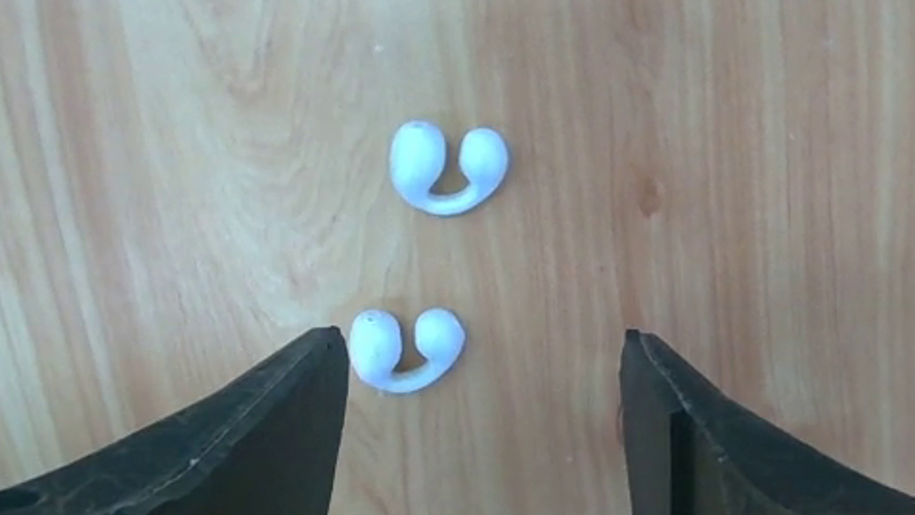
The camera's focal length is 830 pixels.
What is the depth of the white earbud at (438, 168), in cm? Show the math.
Actual span ~ 2.7 cm
Endpoints: (391, 163), (505, 177)
Span in the image = sqrt((505 - 391)**2 + (177 - 163)**2) = 115 px
Depth = focal length * actual span / span in the image = 830 * 2.7 / 115 = 19.5 cm
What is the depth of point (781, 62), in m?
0.205
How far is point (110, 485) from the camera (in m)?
0.082
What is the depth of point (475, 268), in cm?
20.9
